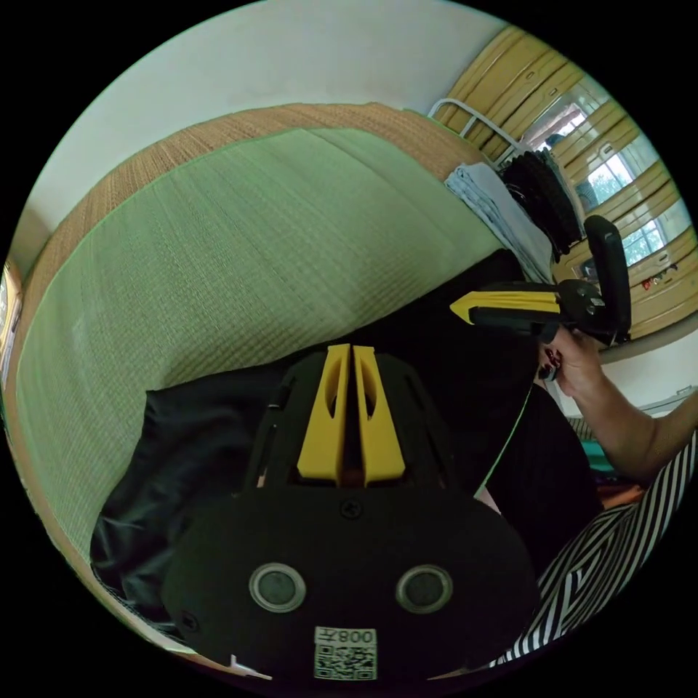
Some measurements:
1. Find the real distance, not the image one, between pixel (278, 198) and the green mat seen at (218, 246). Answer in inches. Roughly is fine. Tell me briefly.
Somewhere around 5 inches.
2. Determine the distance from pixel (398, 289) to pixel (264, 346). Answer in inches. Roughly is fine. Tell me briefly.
Roughly 7 inches in a straight line.
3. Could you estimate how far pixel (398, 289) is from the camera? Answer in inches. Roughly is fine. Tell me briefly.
Depth: 10 inches.
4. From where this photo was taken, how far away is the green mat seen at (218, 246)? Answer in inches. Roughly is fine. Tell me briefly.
Close to 8 inches.
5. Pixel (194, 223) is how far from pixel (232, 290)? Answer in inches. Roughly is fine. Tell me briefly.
6 inches
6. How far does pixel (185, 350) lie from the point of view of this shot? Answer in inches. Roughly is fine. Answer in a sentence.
The depth is 7 inches.
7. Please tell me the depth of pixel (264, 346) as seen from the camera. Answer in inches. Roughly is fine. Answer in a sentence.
I'd say 8 inches.
